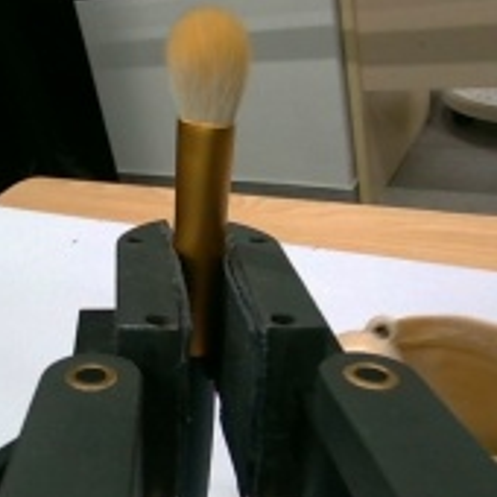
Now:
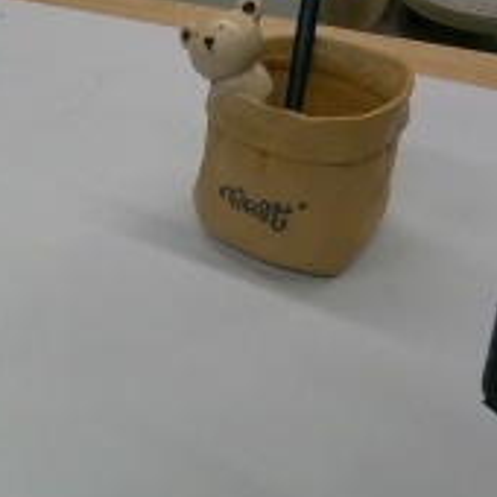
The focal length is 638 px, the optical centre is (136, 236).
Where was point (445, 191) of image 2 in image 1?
out of view
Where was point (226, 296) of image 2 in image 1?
out of view
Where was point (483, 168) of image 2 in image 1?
out of view
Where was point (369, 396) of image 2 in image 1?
out of view
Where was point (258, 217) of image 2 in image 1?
out of view
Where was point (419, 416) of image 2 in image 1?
out of view
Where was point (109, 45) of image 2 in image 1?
hidden
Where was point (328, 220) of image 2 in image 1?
out of view
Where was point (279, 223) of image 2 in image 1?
out of view
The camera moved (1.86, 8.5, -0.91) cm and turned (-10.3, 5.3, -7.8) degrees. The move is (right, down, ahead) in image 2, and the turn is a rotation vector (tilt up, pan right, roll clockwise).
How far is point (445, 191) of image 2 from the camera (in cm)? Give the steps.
Same point in image 1: out of view, so can't triangulate
Depth by eye ~ 30.4 cm
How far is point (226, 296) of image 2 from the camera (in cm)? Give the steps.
Same point in image 1: out of view, so can't triangulate
Depth by eye ~ 26.3 cm
